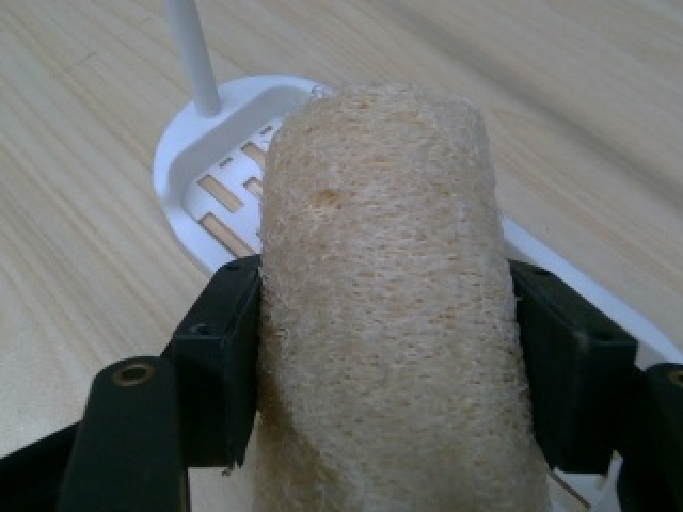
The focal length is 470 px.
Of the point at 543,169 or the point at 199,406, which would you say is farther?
the point at 543,169

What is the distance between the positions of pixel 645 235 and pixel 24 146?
203mm

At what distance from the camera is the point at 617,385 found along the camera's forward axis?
2.56 inches

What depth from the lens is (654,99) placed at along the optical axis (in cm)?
17.3

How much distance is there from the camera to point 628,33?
0.19 metres

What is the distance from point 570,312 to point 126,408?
0.06m

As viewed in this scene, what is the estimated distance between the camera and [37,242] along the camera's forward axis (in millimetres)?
136

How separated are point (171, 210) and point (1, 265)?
52mm

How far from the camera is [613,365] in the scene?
0.210 ft

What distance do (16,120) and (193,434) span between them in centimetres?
14.3

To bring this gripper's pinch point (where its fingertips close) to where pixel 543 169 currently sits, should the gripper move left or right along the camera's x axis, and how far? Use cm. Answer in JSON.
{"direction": "right", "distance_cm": 6.1}

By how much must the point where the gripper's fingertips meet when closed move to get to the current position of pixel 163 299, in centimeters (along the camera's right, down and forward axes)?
(-5.7, 0.6, 1.8)

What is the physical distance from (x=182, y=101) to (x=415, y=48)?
0.09 metres

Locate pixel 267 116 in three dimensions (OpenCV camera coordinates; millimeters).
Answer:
(-25, -46, 154)

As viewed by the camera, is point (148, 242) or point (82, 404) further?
point (148, 242)

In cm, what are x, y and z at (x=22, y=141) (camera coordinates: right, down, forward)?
(-10.6, -3.8, 15.1)

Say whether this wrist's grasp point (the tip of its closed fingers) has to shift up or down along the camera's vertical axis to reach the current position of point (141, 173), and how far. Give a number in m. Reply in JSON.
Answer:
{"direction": "up", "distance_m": 0.033}

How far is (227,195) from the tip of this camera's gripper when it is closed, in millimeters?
59

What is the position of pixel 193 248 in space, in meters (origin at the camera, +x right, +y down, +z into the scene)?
(-0.043, -0.002, 0.133)

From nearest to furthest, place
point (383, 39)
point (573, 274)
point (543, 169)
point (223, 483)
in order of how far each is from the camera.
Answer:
point (223, 483) < point (573, 274) < point (543, 169) < point (383, 39)

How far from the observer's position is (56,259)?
0.13m

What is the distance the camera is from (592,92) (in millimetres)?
173

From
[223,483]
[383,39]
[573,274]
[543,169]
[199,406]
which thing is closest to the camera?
[199,406]

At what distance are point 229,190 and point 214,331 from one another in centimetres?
8.5

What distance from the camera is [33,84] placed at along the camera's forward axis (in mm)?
161

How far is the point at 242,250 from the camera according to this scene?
0.448 ft
